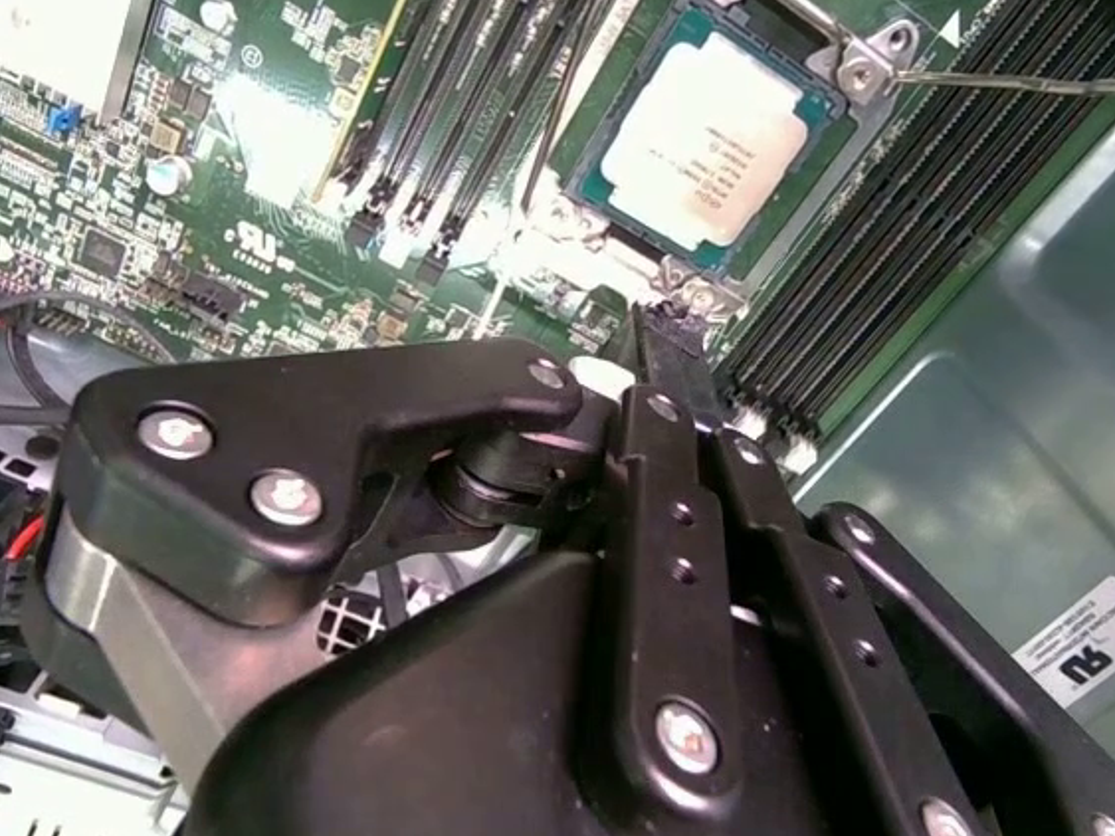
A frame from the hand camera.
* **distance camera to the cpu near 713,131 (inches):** 7.8
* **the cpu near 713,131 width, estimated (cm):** 4.4
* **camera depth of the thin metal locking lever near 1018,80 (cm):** 15.4
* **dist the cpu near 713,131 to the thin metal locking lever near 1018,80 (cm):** 7.0
